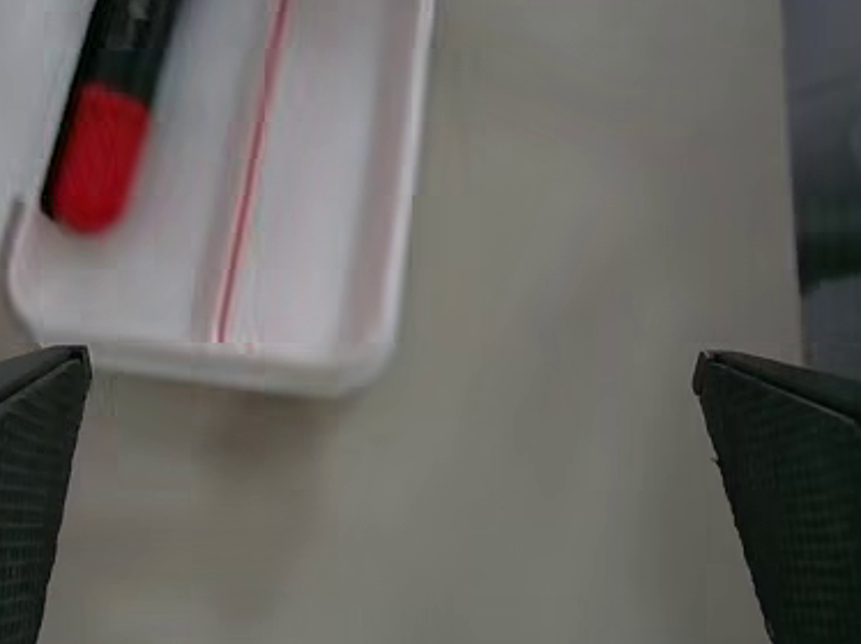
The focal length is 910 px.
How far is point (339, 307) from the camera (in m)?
0.21
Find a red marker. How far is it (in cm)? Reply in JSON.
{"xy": [127, 31], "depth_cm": 22.6}
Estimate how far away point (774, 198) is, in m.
0.22
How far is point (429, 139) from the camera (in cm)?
22.1
